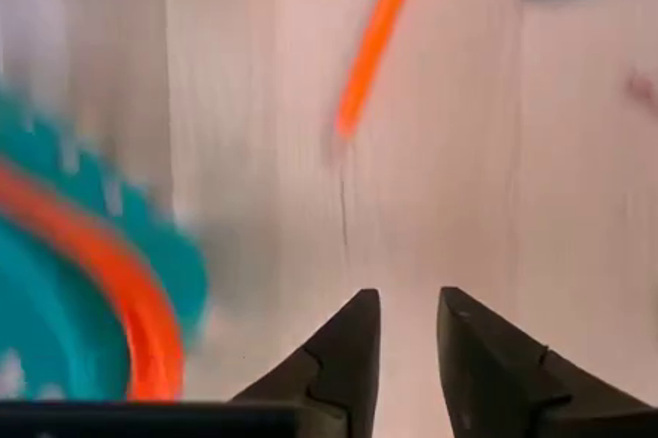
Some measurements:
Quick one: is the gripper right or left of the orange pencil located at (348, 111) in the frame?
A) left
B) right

B

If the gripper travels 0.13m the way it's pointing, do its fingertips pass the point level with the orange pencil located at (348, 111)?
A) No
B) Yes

B

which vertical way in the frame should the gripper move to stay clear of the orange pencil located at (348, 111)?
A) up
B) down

B

